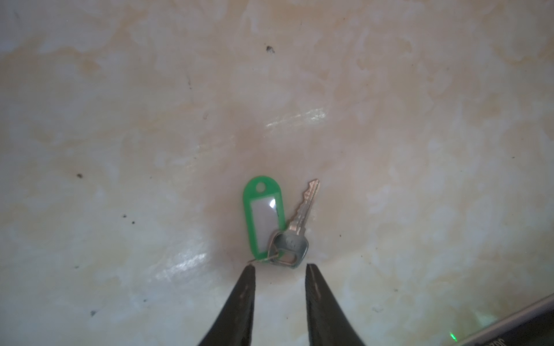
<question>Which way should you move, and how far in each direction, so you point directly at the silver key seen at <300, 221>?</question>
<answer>right: 0.014m and up: 0.006m</answer>
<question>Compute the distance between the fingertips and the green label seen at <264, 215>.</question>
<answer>approximately 0.030m</answer>
